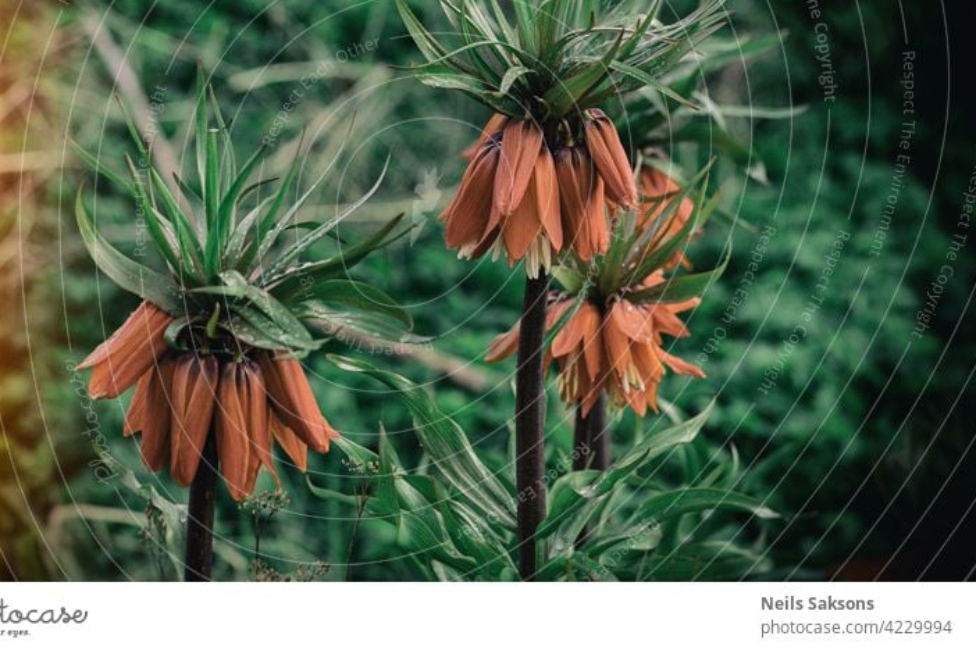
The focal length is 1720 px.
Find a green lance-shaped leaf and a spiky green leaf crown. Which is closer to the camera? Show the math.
Green lance-shaped leaf: at (444, 443), depth ~ 125.9 cm
Spiky green leaf crown: at (552, 28), depth ~ 111.9 cm
Depths: 111.9 < 125.9
Answer: spiky green leaf crown
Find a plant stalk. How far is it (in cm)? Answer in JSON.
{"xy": [530, 421], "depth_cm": 119.0}
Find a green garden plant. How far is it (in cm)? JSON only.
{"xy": [545, 129], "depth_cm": 113.6}
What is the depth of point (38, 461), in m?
1.701
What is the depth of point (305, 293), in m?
1.106
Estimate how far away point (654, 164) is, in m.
1.358
